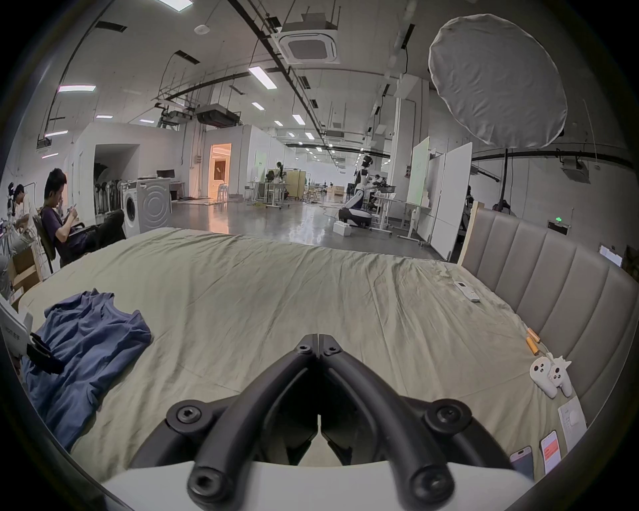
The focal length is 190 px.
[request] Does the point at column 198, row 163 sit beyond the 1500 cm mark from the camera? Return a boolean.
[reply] false
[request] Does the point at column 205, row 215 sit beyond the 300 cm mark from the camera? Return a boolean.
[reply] true
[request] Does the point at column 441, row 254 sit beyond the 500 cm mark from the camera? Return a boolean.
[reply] false
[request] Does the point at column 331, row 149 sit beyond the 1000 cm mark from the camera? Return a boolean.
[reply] false
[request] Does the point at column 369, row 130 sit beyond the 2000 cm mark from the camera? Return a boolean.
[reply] false
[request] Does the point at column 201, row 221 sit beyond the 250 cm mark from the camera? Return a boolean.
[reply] true
